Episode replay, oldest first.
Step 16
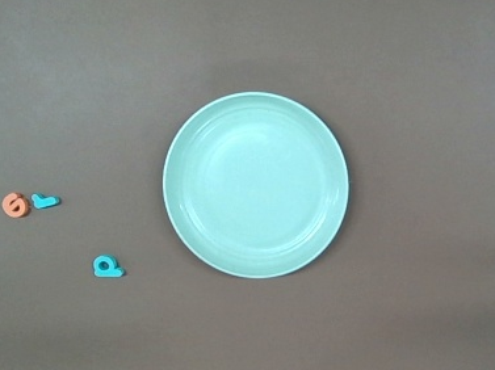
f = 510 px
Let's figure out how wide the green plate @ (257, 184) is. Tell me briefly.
200 mm, roughly.
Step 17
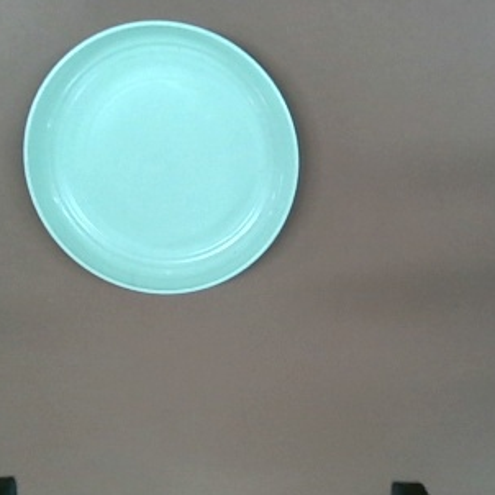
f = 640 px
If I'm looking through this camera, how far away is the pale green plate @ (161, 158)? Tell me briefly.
477 mm or so.
